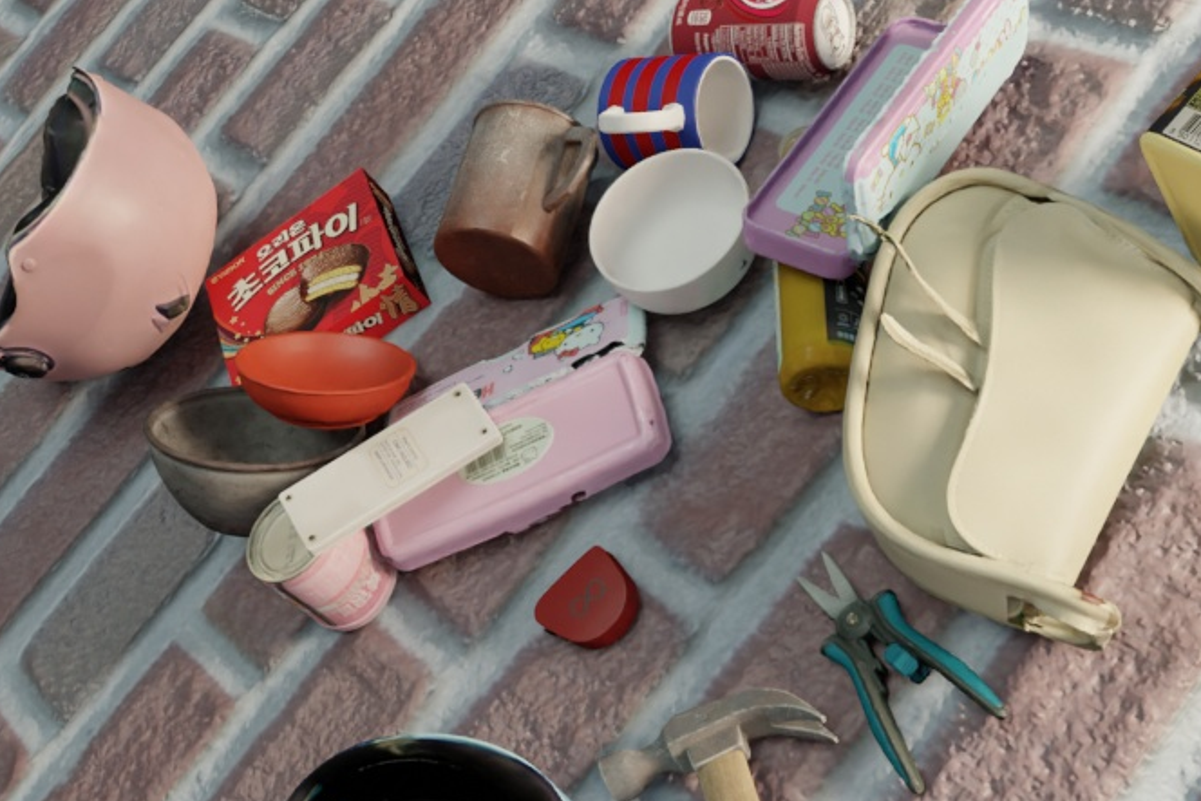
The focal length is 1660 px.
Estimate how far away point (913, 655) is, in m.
0.832
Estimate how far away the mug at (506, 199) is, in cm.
110.7
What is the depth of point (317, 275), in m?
1.211
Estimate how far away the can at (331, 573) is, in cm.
105.1
